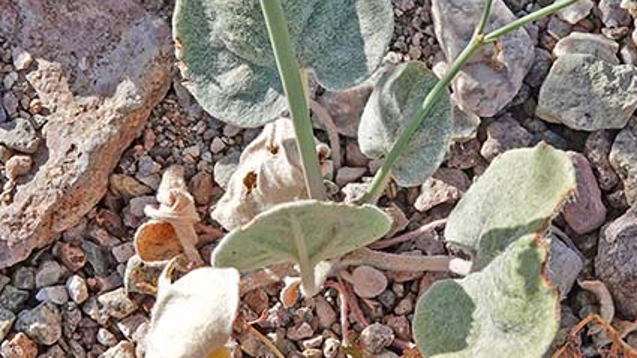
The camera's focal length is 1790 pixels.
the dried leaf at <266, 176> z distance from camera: 297 mm.
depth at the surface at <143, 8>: 327 mm.
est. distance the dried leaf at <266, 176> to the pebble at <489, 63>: 47 mm.
